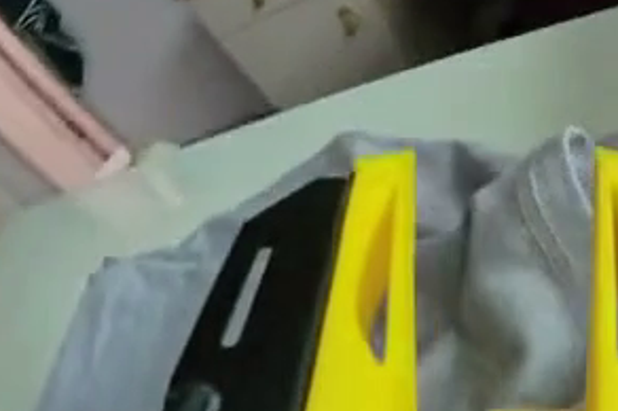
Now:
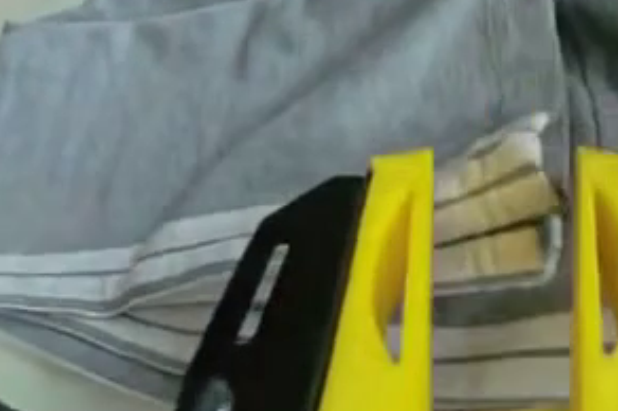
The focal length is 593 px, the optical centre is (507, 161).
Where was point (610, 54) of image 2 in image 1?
out of view
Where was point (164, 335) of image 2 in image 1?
out of view
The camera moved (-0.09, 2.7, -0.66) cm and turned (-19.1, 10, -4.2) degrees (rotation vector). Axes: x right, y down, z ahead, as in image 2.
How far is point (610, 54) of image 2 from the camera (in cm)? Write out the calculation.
In image 1: out of view, so can't triangulate
Estimated depth: about 22.8 cm
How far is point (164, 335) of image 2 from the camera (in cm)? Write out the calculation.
In image 1: out of view, so can't triangulate
Estimated depth: about 23.6 cm
